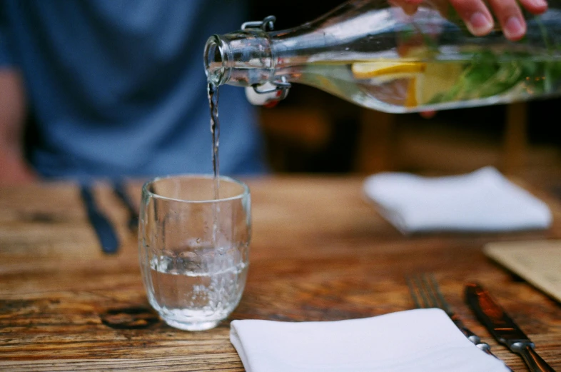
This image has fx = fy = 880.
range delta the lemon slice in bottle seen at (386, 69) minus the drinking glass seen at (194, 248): 97 millimetres.
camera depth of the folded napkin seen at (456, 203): 751 millimetres.
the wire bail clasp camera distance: 574 millimetres.
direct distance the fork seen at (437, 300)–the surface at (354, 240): 128 millimetres.
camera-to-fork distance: 571 millimetres.
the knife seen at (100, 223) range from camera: 694 millimetres.
